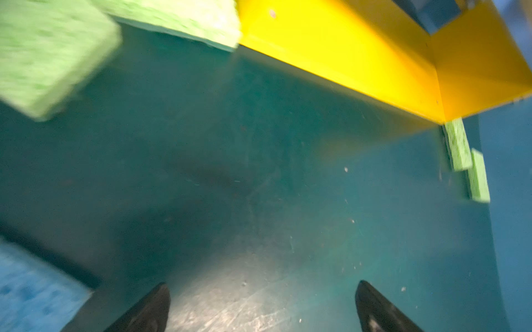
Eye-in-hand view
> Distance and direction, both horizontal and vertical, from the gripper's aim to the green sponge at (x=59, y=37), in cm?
Left: 10.8 centimetres and up: 10.7 centimetres.
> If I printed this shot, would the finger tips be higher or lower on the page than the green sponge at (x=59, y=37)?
Lower.
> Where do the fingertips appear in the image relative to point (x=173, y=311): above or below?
Above.
